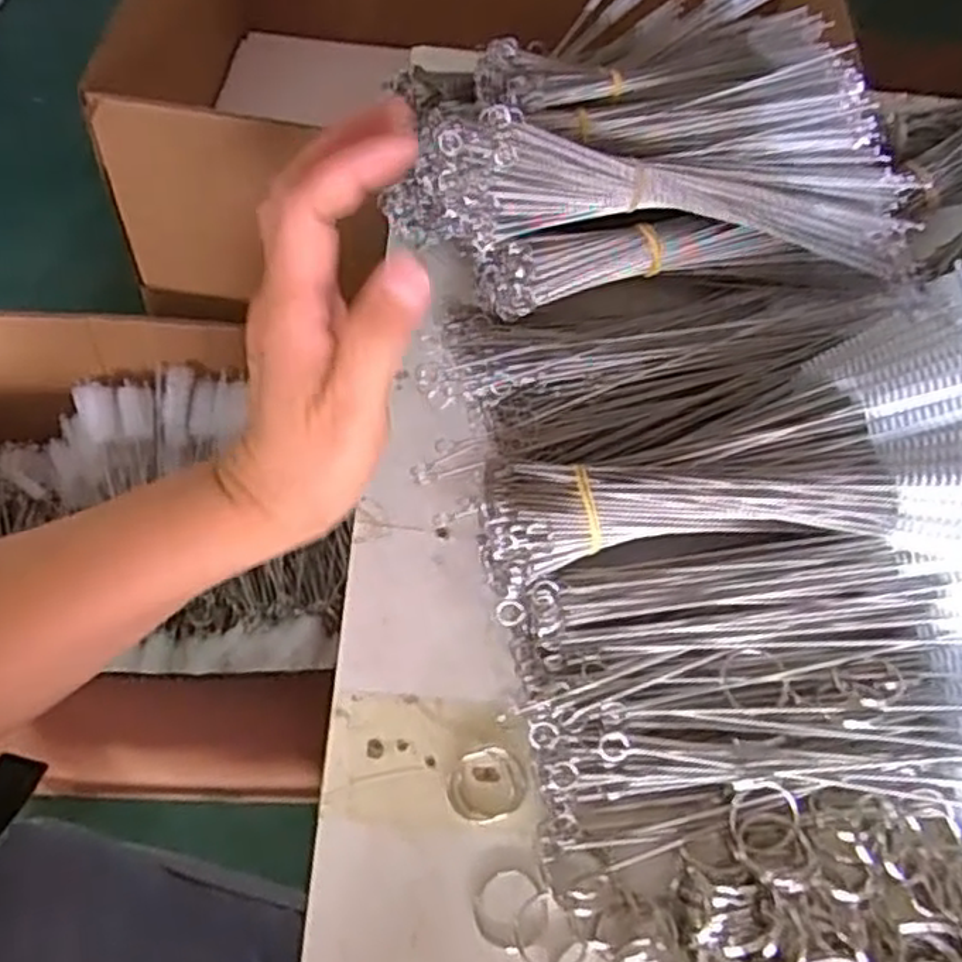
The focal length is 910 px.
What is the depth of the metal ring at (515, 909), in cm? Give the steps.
Endpoints: (511, 868), (511, 949)
Physical span ≈ 2.7 cm
Apparent span = 949 - 868 = 81 px
Depth = focal length × physical span / apparent span = 910 × 2.7 / 81 = 30.3 cm
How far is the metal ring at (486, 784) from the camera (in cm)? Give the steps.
Endpoints: (447, 784), (526, 784)
Physical span ≈ 2.8 cm
Apparent span = 526 - 447 = 79 px
Depth = focal length × physical span / apparent span = 910 × 2.8 / 79 = 32.3 cm
